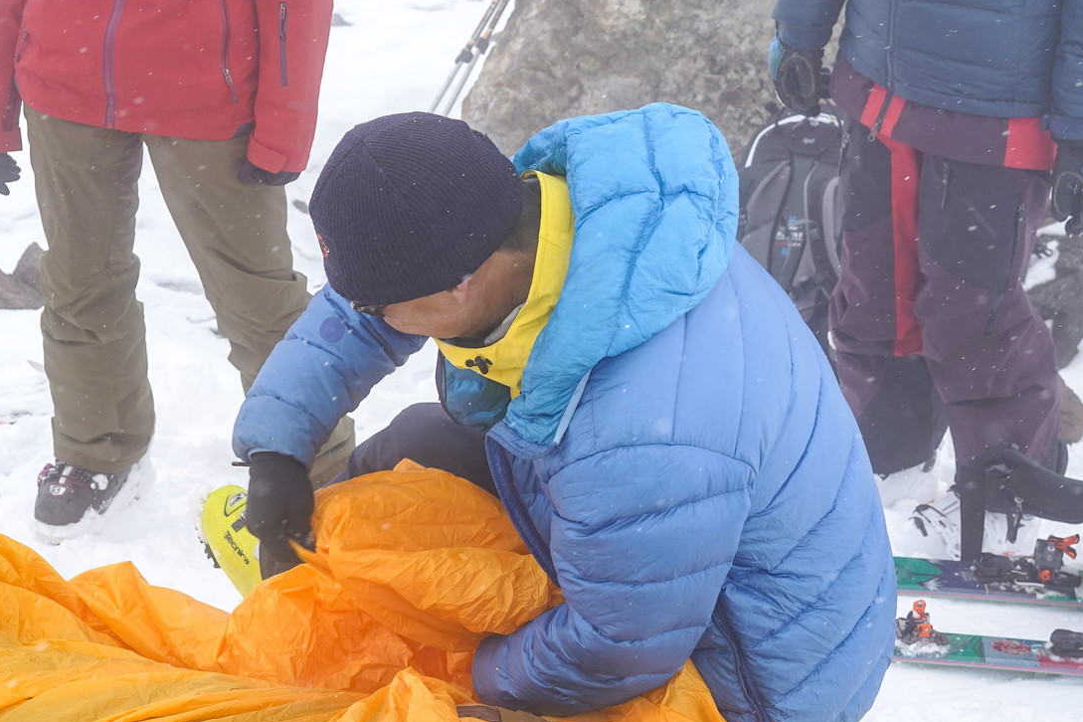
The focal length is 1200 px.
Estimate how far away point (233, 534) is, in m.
2.371
